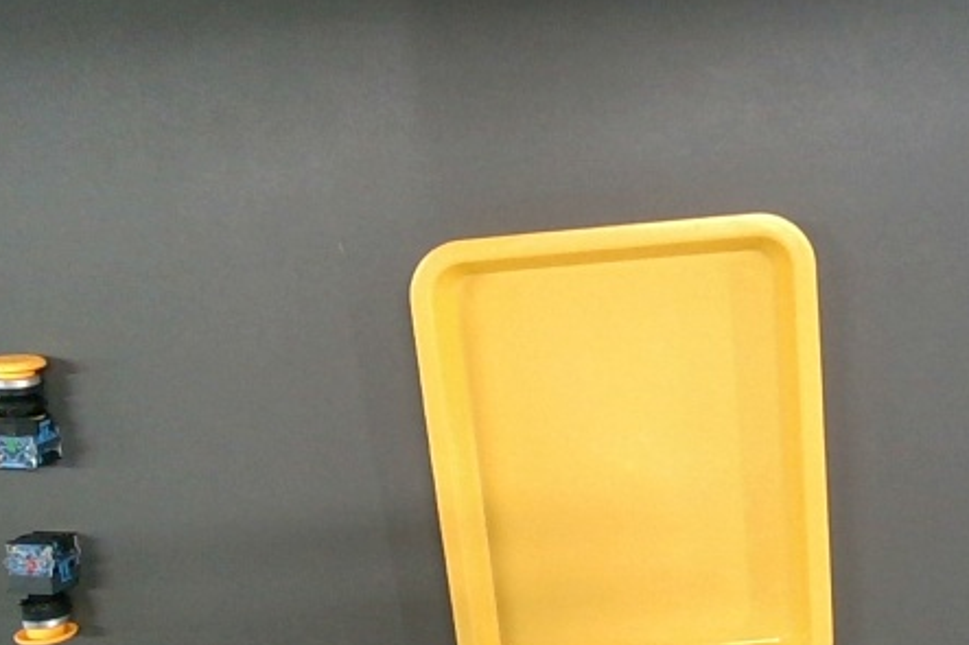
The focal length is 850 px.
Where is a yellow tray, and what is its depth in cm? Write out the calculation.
Pixel: (620, 377)
Opposite edges: (435, 479), (823, 447)
Size in pixels = sqrt((823 - 435)^2 + (479 - 447)^2) = 389 px
Actual size ≈ 26.4 cm
Depth = focal length * actual size / size in pixels = 850 * 26.4 / 389 = 57.7 cm
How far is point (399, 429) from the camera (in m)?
0.603
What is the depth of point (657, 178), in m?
0.562
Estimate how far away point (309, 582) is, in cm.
62.9
